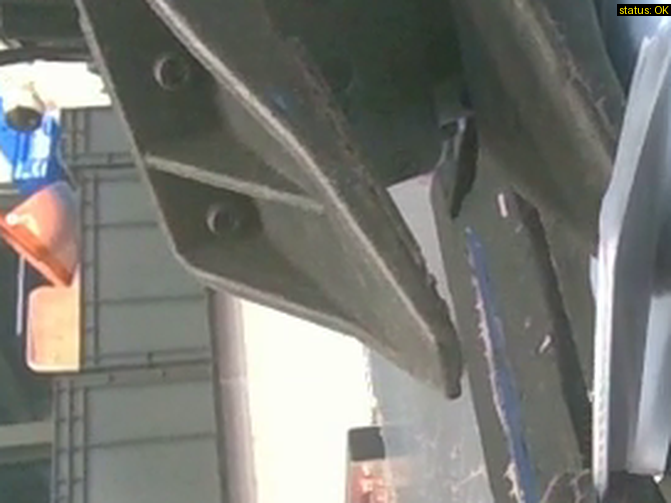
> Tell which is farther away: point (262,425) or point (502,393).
Point (262,425).
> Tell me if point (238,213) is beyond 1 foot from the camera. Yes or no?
No.
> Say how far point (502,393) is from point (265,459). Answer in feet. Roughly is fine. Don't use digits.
Seven feet.
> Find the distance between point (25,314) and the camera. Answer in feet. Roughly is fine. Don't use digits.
Nine feet.
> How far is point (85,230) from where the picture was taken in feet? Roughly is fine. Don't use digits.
Nine feet.
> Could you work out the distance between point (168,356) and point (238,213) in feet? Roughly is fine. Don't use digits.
Eight feet.
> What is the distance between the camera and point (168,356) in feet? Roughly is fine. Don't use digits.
Nine feet.
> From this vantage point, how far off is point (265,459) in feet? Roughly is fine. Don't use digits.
Eight feet.
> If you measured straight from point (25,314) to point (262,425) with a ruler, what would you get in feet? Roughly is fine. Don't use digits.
Two feet.
